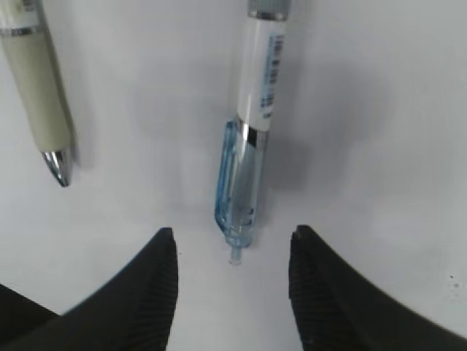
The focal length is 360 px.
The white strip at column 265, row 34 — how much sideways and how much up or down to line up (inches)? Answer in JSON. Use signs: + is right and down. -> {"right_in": 0.4, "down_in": -2.5}
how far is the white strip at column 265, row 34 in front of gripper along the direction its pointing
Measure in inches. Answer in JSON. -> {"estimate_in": 0.4}
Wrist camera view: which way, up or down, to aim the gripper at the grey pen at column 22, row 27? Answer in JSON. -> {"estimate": "up"}
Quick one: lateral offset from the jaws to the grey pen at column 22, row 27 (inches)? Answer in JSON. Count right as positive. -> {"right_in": -2.4}
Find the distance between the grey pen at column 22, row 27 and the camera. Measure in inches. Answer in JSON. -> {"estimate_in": 4.2}
